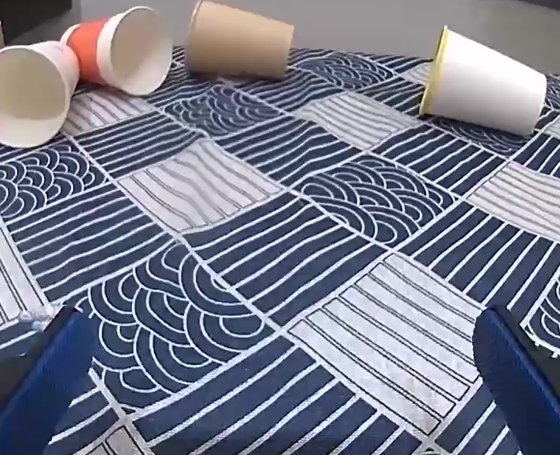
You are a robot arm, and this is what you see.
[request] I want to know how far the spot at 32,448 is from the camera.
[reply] 7.9 centimetres
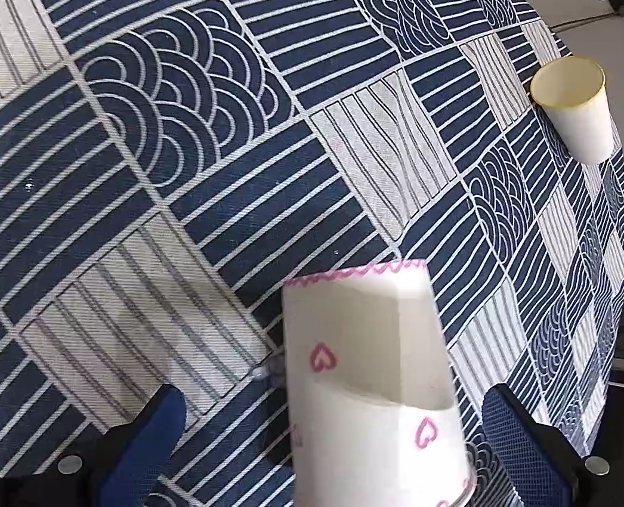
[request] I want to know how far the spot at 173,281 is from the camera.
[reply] 13.1 centimetres
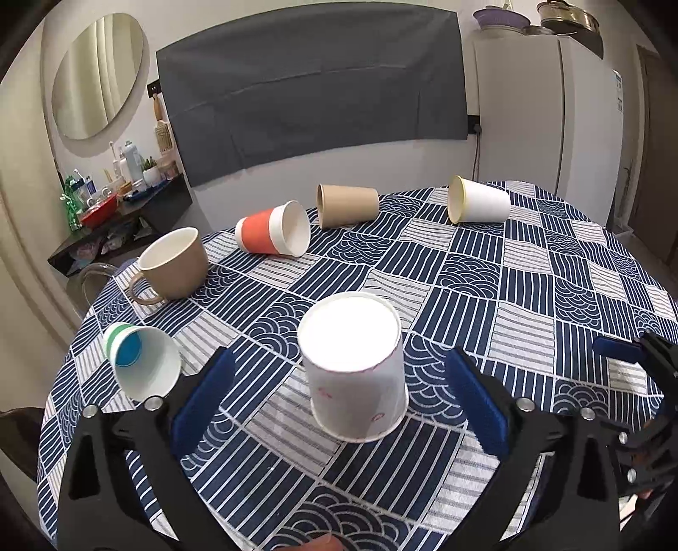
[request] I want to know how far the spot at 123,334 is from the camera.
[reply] 17.1 centimetres
